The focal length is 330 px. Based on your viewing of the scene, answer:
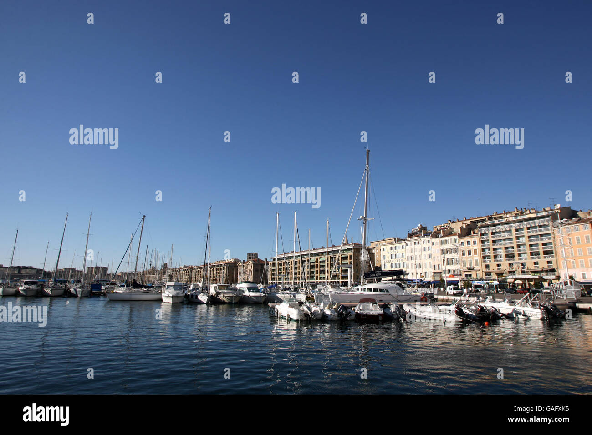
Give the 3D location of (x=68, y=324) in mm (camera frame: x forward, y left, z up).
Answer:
(30062, 20790, -9783)

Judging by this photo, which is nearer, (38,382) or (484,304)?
(38,382)

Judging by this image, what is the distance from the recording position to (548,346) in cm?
2141

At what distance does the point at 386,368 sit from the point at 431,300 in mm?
40656

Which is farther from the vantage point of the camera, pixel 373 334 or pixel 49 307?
pixel 49 307

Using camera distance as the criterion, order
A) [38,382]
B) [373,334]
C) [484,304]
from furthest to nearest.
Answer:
[484,304]
[373,334]
[38,382]

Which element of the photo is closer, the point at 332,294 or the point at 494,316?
the point at 494,316

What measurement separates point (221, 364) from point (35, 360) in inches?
374

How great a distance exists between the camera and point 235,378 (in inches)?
556

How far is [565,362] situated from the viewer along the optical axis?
17.2m

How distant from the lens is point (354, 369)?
15.6 meters

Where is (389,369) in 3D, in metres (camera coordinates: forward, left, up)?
(15.73, -4.47, -7.25)

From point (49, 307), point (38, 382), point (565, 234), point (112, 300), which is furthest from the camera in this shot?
point (565, 234)

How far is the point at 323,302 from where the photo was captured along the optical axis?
37.3 meters

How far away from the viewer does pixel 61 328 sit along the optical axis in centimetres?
2767

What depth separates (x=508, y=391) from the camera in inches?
491

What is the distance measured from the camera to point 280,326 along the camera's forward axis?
103ft

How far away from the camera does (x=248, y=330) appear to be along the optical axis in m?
28.8

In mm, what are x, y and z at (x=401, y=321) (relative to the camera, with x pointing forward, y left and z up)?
(34156, -10973, -10831)

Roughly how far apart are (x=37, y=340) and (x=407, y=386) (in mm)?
23568

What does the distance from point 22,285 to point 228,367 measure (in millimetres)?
83337

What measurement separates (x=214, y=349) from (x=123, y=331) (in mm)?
10821
